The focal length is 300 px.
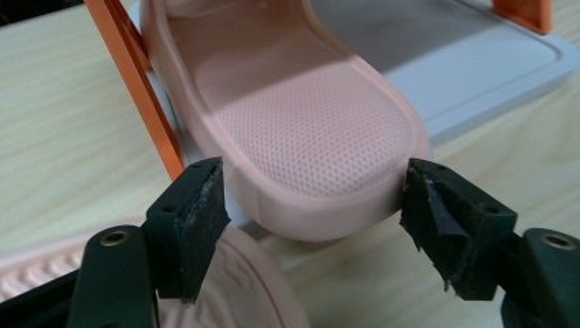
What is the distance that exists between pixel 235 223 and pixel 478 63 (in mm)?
171

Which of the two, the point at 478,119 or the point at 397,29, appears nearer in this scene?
the point at 478,119

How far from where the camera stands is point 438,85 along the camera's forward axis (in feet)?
0.562

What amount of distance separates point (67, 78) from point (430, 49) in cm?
26.9

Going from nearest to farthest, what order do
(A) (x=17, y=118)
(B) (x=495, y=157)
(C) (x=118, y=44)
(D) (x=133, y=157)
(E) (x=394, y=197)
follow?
(E) (x=394, y=197), (C) (x=118, y=44), (B) (x=495, y=157), (D) (x=133, y=157), (A) (x=17, y=118)

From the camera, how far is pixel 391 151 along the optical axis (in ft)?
0.320

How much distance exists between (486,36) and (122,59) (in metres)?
0.216

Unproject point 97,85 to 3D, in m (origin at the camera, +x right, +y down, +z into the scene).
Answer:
(-0.144, -0.059, 0.221)

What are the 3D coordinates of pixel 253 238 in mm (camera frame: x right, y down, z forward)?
(-16, 34, 136)

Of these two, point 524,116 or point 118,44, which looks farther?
point 524,116

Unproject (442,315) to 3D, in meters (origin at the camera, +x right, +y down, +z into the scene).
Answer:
(0.058, 0.057, 0.111)

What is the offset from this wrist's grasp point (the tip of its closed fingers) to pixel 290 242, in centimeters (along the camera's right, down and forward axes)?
(-1.0, 2.9, 2.1)

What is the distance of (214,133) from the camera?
0.128 meters

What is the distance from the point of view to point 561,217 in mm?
129

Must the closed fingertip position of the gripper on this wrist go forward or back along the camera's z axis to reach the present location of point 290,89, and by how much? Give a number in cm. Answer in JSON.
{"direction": "forward", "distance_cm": 2.2}

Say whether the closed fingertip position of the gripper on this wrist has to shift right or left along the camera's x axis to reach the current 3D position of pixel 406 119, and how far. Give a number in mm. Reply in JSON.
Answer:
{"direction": "right", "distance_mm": 33}

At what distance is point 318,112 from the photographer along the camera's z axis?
127 mm

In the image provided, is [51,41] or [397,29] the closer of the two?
[397,29]

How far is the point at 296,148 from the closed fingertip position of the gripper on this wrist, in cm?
1.6

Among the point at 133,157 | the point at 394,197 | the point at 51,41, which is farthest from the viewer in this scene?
the point at 51,41

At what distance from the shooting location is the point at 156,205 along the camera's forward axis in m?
0.070

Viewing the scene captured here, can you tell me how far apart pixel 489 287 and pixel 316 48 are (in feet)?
0.413

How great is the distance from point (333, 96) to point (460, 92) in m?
0.085

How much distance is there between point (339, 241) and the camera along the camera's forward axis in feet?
0.433

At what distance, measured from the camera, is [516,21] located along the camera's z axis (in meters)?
0.194

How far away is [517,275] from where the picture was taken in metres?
0.061

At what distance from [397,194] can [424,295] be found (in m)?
0.050
